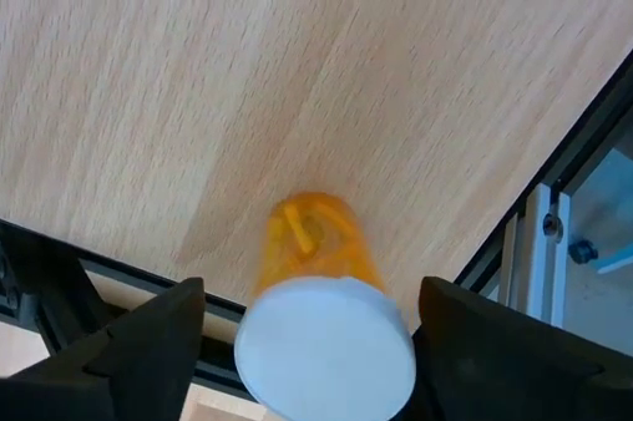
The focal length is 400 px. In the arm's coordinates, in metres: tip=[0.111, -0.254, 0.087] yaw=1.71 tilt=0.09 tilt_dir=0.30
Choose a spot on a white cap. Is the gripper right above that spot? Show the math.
White cap: pixel (323, 343)
Spot straight below the gripper: (307, 297)
Gap right in the image ≈ 0.003 m
Gap up in the image ≈ -0.001 m
Image right, in the arm's axes = (cos(yaw), sin(yaw)) = (cos(1.71), sin(1.71)) = (-0.139, 0.990)
Image up, in the arm's axes = (-sin(yaw), cos(yaw)) = (-0.990, -0.139)
Move = gap right × image right + gap up × image up = 0.003 × (-0.139, 0.990) + (-0.001) × (-0.990, -0.139) = (0.001, 0.003) m
Goal = tip + move = (0.111, -0.254) + (0.001, 0.003) = (0.112, -0.251) m
Length of the move = √(0.001² + 0.003²) = 0.003 m
Lined up (within 0.02 m)? 0.003 < 0.02, so yes
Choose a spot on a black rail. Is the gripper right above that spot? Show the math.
Black rail: pixel (56, 267)
Spot straight below the gripper: (307, 297)
Gap right in the image ≈ -0.100 m
Gap up in the image ≈ -0.022 m (as if seen from straight overhead; perspective puts the point's pixel above the landing spot)
Image right, in the arm's axes = (cos(yaw), sin(yaw)) = (cos(1.71), sin(1.71)) = (-0.139, 0.990)
Image up, in the arm's axes = (-sin(yaw), cos(yaw)) = (-0.990, -0.139)
Move = gap right × image right + gap up × image up = -0.100 × (-0.139, 0.990) + (-0.022) × (-0.990, -0.139) = (0.036, -0.096) m
Goal = tip + move = (0.111, -0.254) + (0.036, -0.096) = (0.147, -0.350) m
Length of the move = √(0.036² + (-0.096)²) = 0.103 m
Lined up (within 0.02 m)? 0.103 ≥ 0.02, so no
